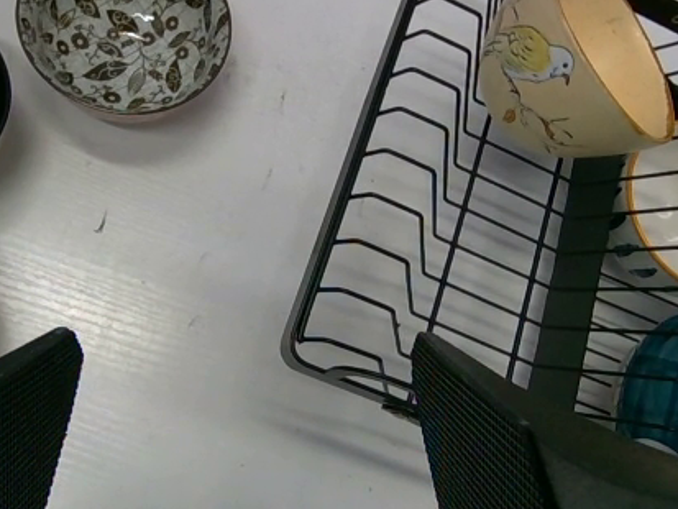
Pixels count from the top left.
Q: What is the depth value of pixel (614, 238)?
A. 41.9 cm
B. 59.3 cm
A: A.
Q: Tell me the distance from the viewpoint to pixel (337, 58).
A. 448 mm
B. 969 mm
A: A.
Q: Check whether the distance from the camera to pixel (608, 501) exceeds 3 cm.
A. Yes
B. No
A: A.
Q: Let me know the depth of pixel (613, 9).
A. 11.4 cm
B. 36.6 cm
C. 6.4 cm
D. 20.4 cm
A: B.
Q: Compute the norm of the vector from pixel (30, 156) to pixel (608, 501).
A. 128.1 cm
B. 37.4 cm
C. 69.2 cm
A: B.
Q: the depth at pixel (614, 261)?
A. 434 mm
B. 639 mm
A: A.
